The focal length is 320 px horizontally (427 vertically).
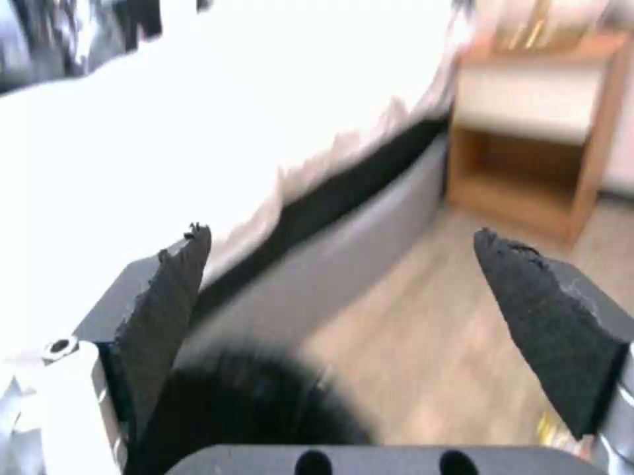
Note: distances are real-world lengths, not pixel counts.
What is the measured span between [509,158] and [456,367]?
763 mm

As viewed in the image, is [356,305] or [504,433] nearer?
[504,433]

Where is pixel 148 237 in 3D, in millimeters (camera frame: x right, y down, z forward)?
(-272, 0, 517)

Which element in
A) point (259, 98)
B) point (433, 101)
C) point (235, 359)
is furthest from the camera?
point (433, 101)

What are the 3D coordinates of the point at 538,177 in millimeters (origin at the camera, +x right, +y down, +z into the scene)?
(814, -166, 1179)

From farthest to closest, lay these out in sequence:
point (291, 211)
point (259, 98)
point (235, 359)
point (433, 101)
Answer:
point (433, 101)
point (291, 211)
point (259, 98)
point (235, 359)

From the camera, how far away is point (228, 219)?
604 mm

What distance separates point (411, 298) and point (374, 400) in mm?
293

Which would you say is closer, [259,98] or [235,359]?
[235,359]

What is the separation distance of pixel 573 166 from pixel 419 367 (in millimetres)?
806

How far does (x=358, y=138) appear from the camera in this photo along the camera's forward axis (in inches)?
32.61

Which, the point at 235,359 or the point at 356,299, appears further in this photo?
the point at 356,299

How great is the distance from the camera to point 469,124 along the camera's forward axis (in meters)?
1.050

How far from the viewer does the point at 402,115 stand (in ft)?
2.948

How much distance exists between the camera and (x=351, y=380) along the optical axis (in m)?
0.785

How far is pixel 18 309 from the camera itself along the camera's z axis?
423mm

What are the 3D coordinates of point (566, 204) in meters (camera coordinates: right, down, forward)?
(0.807, -0.082, 1.038)

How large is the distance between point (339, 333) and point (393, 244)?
0.913 feet

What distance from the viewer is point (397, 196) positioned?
996 mm

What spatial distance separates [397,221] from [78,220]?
802mm

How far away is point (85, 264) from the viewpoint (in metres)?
0.468

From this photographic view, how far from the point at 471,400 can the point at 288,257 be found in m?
0.488

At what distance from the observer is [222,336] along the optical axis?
2.463 ft
